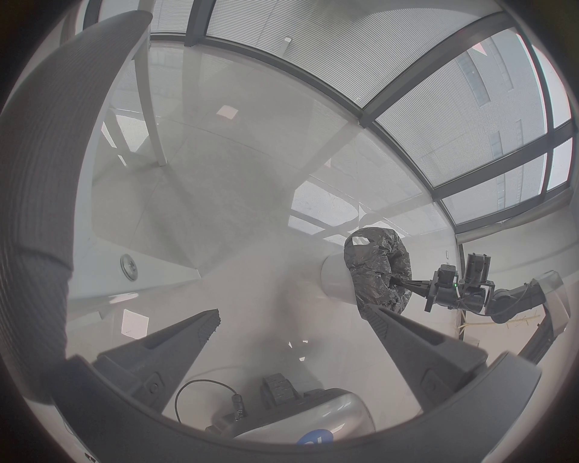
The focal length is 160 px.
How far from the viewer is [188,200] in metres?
0.406

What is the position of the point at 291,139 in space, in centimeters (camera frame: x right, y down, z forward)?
(0.7, -42.4, 64.1)

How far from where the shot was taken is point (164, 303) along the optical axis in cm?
31.8

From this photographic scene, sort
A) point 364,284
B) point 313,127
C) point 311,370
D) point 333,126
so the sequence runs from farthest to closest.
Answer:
point 333,126, point 313,127, point 311,370, point 364,284

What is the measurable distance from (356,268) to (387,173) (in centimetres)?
102.4

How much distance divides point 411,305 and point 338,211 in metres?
0.822

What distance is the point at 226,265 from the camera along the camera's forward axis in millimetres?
417

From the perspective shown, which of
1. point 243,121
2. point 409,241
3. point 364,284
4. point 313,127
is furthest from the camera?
point 409,241

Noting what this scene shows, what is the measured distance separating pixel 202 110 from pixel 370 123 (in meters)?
1.255

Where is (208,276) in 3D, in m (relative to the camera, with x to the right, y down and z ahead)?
(-0.222, 0.119, 0.390)

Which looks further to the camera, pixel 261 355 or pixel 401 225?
pixel 401 225

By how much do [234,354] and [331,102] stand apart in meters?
1.539

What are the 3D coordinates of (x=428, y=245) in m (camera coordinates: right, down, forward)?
(1.269, 0.114, 1.122)

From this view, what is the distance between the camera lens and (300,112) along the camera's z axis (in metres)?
0.730

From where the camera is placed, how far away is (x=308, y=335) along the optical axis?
1.549 feet

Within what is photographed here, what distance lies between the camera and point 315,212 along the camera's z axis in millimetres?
603

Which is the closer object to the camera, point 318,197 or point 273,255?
point 273,255

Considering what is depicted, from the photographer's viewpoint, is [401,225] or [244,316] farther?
[401,225]

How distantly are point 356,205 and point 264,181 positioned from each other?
467mm

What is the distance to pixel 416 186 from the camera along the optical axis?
4.278 ft

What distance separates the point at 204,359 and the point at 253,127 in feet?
2.722

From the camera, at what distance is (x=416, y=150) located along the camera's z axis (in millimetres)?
1154

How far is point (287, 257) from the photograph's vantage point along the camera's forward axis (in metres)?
0.507
